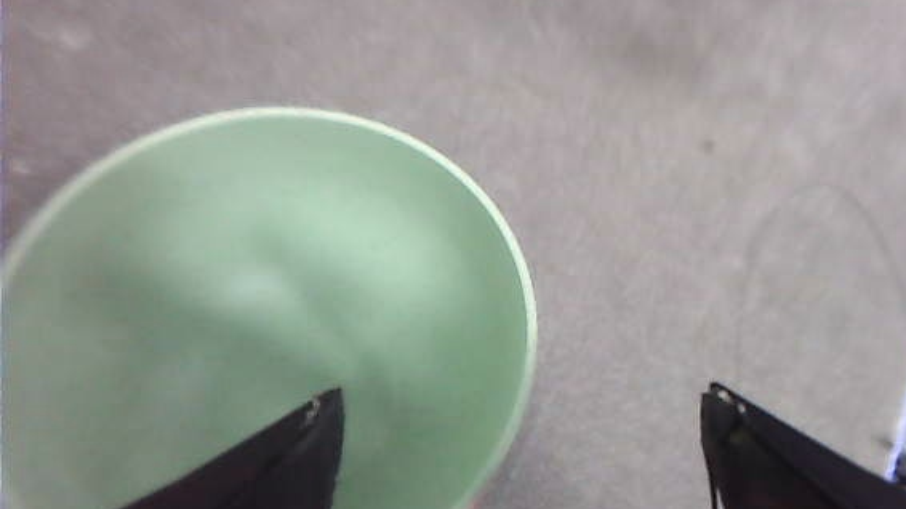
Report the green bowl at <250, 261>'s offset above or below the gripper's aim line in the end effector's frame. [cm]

3 cm down

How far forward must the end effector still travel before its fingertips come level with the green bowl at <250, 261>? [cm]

15 cm

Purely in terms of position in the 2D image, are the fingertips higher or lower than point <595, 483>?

higher

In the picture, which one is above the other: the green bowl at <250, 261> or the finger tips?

the green bowl at <250, 261>

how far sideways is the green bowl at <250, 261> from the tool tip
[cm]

11 cm left

